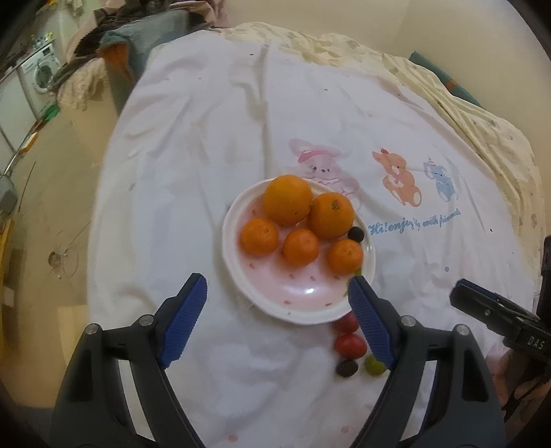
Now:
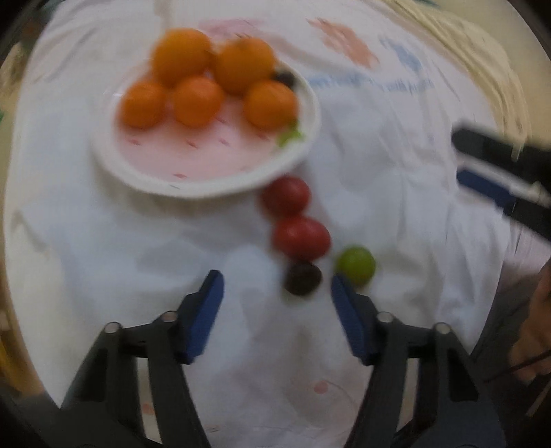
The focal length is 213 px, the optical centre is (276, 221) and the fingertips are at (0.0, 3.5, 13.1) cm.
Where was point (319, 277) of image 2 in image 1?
[356, 368]
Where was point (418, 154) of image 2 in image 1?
[434, 283]
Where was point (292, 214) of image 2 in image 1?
[348, 332]
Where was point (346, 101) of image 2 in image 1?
[392, 247]
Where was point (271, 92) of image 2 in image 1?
[349, 251]
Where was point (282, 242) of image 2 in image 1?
[339, 347]
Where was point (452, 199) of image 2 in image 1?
[453, 313]
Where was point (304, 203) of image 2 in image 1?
[356, 327]
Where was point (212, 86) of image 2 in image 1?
[313, 240]
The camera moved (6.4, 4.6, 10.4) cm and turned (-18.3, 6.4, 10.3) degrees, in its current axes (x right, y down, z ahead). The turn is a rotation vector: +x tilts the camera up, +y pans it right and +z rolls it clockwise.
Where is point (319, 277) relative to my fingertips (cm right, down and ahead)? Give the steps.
Match in image 1: (356, 368)
Lens distortion: too large to triangulate
Estimated depth ~ 14.3 cm
Right of the camera ~ 3.0 cm
Down from the camera ~ 4.0 cm
Offset = (right, down, depth) - fingertips = (3.0, 4.0, 14.3) - (0.0, 3.5, 13.1) = (3.0, 0.5, 1.2) cm
Between the fingers? maybe
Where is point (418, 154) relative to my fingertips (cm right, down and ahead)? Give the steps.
Match in image 1: (434, 283)
Lens distortion: too large to triangulate
Estimated depth ~ 21.2 cm
Right of the camera ~ 17.7 cm
Down from the camera ~ -8.3 cm
Offset = (right, down, depth) - fingertips = (17.7, -8.3, 21.2) - (0.0, 3.5, 13.1) = (17.7, -11.8, 8.1) cm
Between the fingers? no
